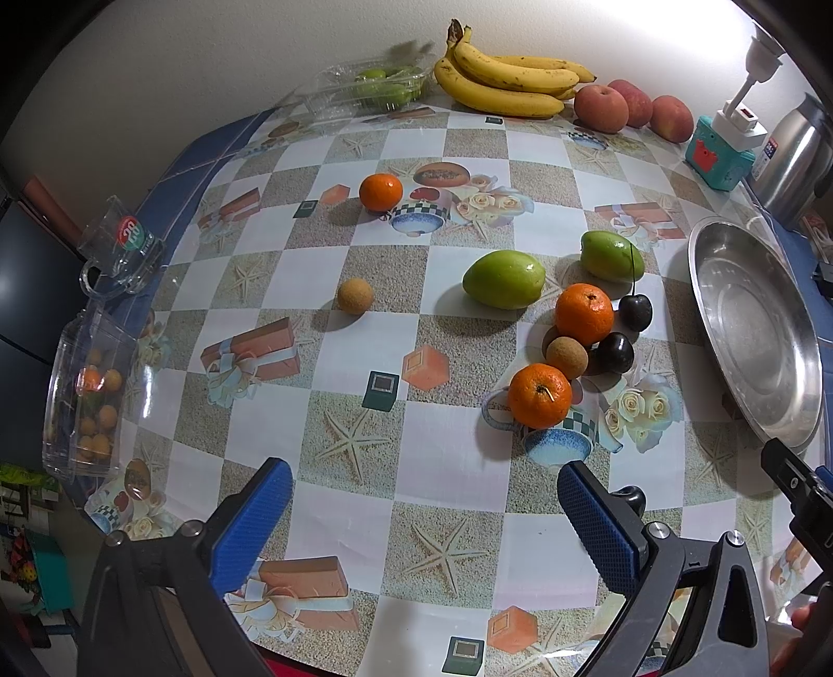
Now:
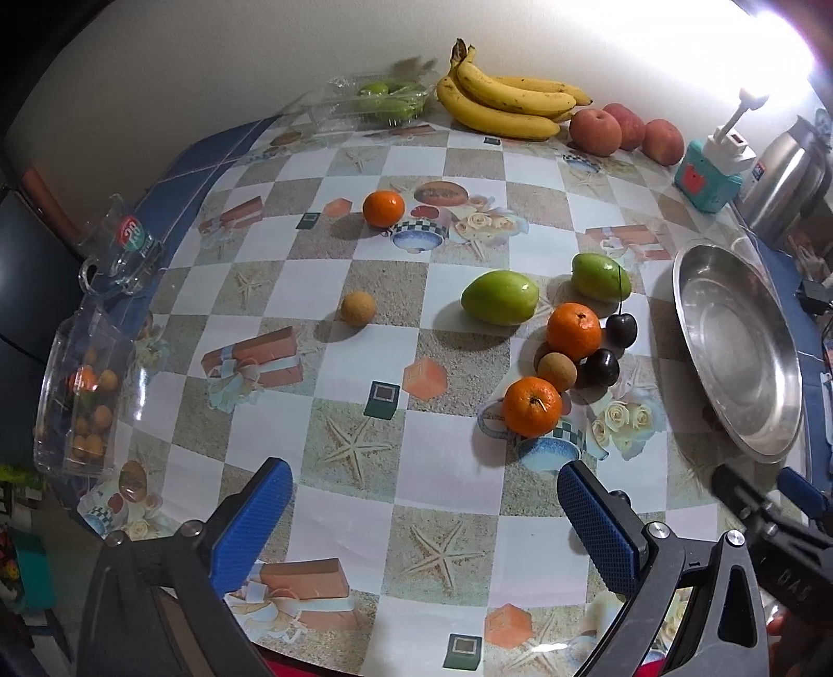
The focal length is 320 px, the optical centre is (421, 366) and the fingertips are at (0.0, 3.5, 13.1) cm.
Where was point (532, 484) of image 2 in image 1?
[541, 478]
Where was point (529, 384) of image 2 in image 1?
[535, 371]
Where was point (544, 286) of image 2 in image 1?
[551, 266]
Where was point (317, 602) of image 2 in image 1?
[315, 601]
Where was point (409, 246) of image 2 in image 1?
[408, 229]
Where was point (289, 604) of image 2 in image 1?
[288, 603]
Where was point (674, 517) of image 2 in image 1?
[689, 514]
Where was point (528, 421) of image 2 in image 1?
[534, 411]
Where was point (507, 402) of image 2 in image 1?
[513, 391]
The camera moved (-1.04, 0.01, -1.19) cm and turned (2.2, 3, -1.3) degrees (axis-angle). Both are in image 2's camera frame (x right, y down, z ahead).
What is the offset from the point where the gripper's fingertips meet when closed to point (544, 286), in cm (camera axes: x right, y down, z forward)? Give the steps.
In image 1: (551, 266)
Lens distortion: too large to triangulate
Depth: about 23.6 cm
Right of the camera: about 9.7 cm
Down from the camera: about -6.4 cm
Offset = (right, down, depth) - fingertips = (9.7, -6.4, 23.6) - (0.0, 3.5, 13.1) = (9.7, -9.9, 10.5) cm
Between the fingers? no
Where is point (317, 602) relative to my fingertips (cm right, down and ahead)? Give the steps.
In image 1: (315, 601)
Lens distortion: too large to triangulate
Depth: about 15.5 cm
Right of the camera: about -6.7 cm
Down from the camera: about 15.0 cm
Offset = (right, down, depth) - fingertips = (-6.7, 15.0, 15.5) - (0.0, 3.5, 13.1) = (-6.7, 11.5, 2.4) cm
Between the fingers? no
